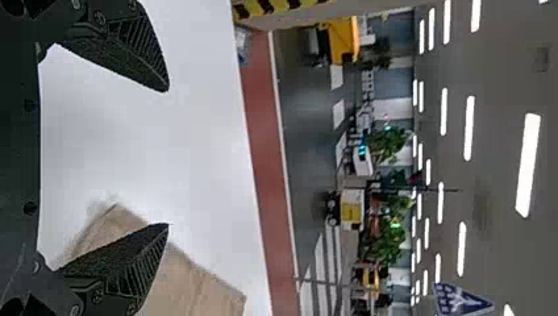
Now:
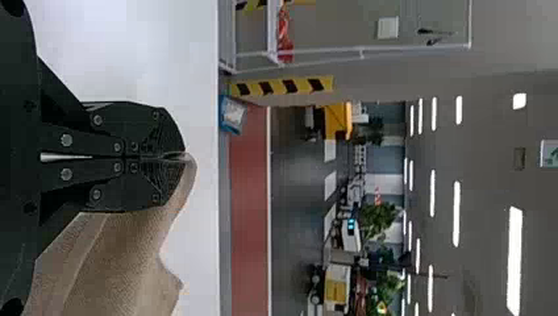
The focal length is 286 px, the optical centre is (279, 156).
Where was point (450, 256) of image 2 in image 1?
[462, 170]
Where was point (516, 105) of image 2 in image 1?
[542, 0]
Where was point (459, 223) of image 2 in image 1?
[472, 137]
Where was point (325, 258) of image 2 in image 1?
[339, 184]
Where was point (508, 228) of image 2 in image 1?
[523, 136]
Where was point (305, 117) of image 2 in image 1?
[310, 43]
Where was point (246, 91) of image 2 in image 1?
[245, 13]
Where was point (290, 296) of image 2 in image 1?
[309, 223]
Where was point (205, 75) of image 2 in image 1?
out of view
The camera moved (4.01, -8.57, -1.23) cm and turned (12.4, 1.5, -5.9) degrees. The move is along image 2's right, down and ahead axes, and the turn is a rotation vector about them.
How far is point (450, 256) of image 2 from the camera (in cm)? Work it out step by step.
In image 1: (462, 170)
Lens distortion: small
Corrected for the turn = (462, 170) rotated by (-12.4, -1.5, 5.9) degrees = (453, 252)
Shift in y = 252 − 256 = -4 px, too small to triangulate
Estimated depth ≈ 585.0 cm
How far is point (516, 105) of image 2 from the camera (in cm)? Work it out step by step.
In image 1: (542, 0)
Lens distortion: small
Corrected for the turn = (542, 0) rotated by (-12.4, -1.5, 5.9) degrees = (520, 99)
Shift in y = 99 − 105 = -6 px, too small to triangulate
Estimated depth ≈ 324.9 cm
